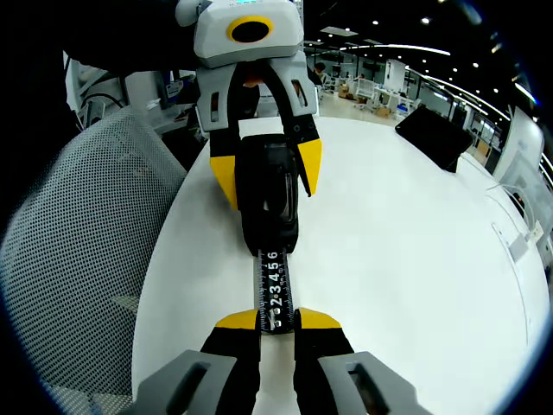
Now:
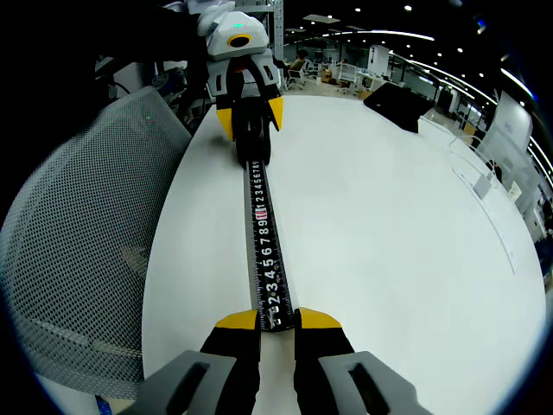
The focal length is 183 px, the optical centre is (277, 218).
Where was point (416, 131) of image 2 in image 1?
[454, 171]
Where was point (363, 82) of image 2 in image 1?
[380, 98]
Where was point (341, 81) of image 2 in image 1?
[358, 97]
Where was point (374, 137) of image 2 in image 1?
[421, 193]
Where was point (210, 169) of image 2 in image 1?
[200, 250]
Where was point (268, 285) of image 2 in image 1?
moved
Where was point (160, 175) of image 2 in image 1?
[140, 238]
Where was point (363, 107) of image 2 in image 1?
[396, 136]
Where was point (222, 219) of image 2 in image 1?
hidden
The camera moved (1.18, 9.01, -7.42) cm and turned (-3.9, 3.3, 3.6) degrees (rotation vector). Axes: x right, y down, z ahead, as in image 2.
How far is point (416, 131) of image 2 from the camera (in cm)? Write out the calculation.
In image 1: (454, 171)
Lens distortion: too large to triangulate
Estimated depth ≈ 35.5 cm
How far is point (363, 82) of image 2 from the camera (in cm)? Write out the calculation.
In image 1: (380, 98)
Lens distortion: too large to triangulate
Estimated depth ≈ 306.2 cm
